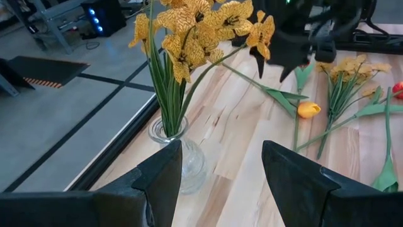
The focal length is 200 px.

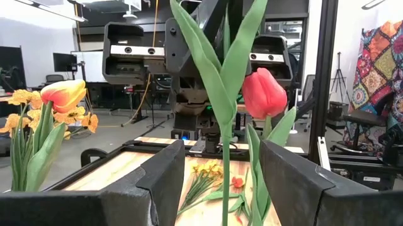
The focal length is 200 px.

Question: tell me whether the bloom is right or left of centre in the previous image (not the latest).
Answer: Right.

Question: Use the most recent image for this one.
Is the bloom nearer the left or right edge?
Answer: Left.

